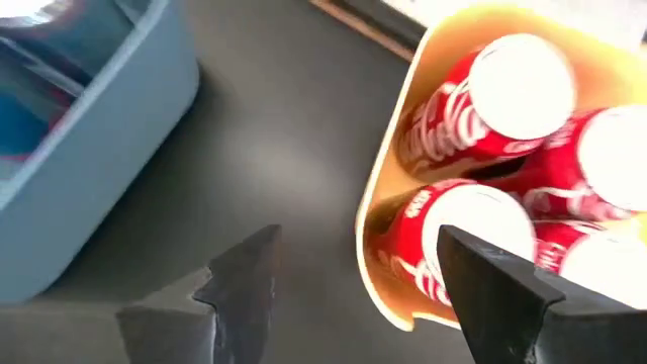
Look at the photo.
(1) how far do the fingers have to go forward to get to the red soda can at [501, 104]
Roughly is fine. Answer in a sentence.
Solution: Only counting the approach direction, the red soda can at [501, 104] is forward of the fingertip plane by 65 mm.
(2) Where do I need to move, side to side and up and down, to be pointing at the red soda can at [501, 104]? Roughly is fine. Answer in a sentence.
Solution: Aligning the claw with the red soda can at [501, 104] in the gripper's own frame takes 73 mm to the right and 36 mm up.
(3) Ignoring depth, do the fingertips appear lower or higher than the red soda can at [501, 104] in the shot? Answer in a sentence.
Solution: In the shot, the fingertips appear lower than the red soda can at [501, 104].
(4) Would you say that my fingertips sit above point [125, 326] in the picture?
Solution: Yes.
